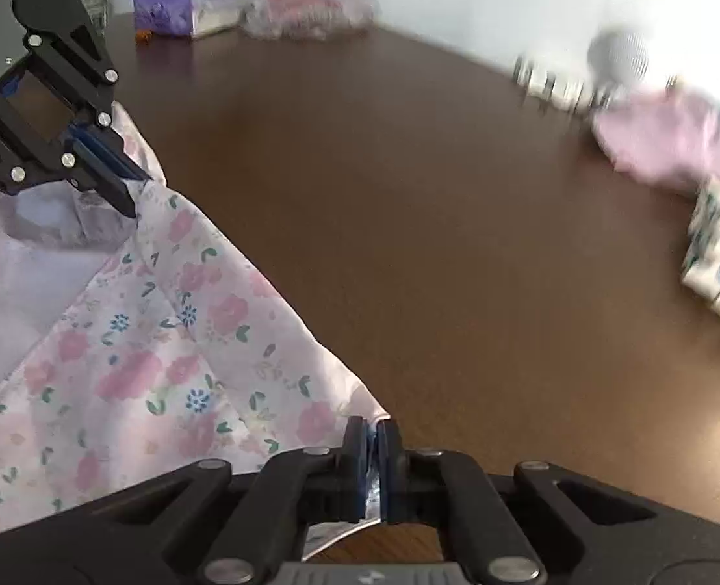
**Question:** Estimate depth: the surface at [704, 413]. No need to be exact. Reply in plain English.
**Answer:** In this image, the depth of the surface at [704, 413] is roughly 8 inches.

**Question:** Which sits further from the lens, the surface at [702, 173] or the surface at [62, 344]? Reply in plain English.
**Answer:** In this photo, of the surface at [62, 344] and the surface at [702, 173], the more distant one is the surface at [702, 173].

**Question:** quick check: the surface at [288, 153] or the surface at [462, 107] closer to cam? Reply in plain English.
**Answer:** Weighing the surface at [288, 153] against the surface at [462, 107] for camera distance, the nearer is the surface at [288, 153].

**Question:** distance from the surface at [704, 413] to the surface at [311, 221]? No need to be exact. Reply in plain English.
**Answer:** The distance from the surface at [704, 413] to the surface at [311, 221] is 10 inches.

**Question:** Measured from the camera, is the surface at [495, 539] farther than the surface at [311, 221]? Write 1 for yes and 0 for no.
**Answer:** 0

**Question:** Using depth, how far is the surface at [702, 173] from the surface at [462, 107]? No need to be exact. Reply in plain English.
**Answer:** The surface at [702, 173] and the surface at [462, 107] sit about 10 inches from each other.

